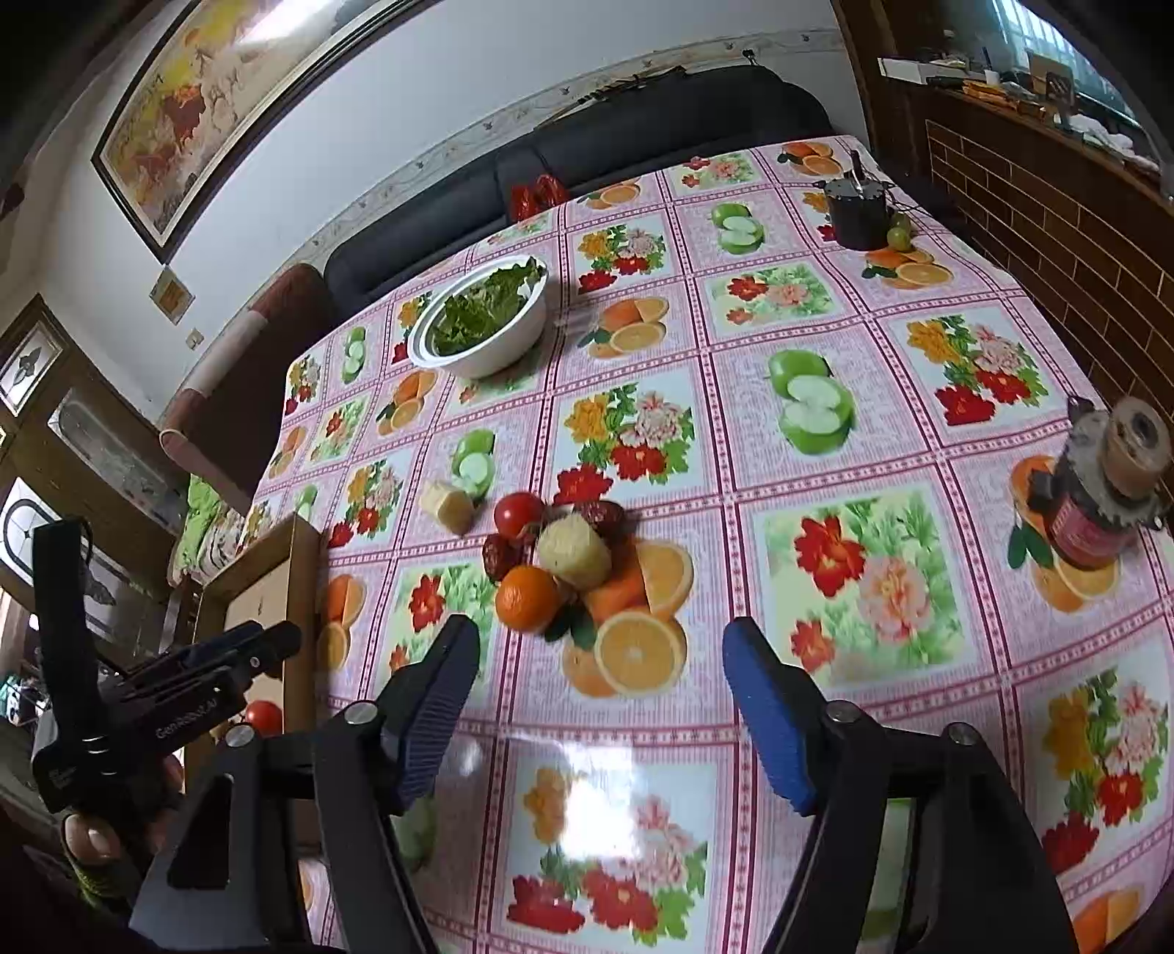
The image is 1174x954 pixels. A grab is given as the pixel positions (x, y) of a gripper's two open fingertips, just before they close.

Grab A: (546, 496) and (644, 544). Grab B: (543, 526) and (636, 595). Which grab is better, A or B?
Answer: B

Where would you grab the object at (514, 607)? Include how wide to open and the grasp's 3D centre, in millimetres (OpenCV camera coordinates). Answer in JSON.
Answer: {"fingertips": [[533, 561], [588, 613]], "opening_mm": 51, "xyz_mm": [-22, 44, 241]}

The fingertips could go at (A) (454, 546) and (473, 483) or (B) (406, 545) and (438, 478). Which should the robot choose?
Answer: A

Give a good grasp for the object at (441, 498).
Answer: [[434, 538], [478, 485]]

